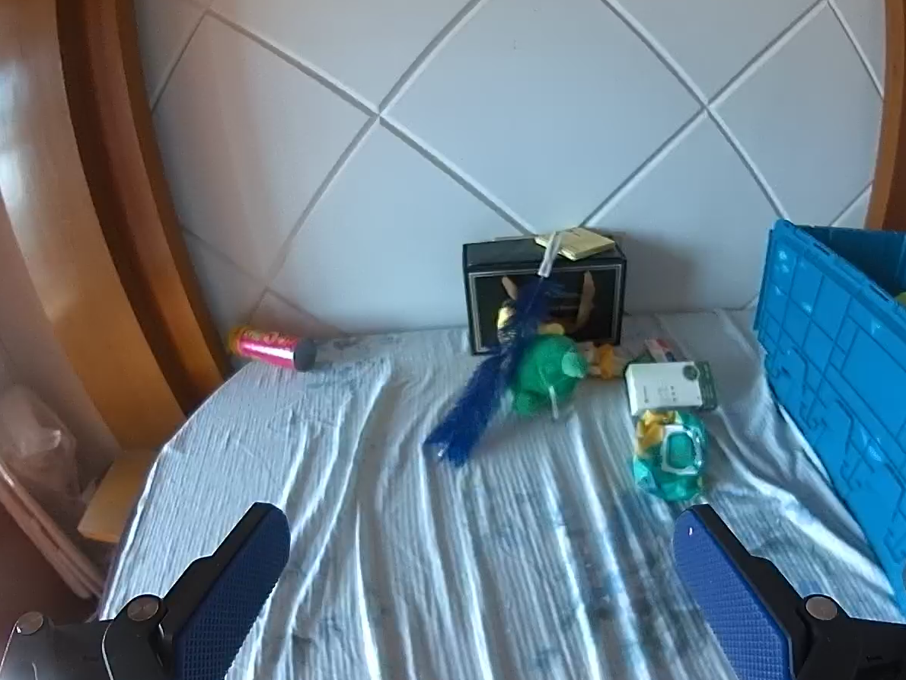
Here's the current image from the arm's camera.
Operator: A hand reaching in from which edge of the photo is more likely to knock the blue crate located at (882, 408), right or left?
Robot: right
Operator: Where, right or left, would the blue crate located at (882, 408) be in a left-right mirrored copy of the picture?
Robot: left
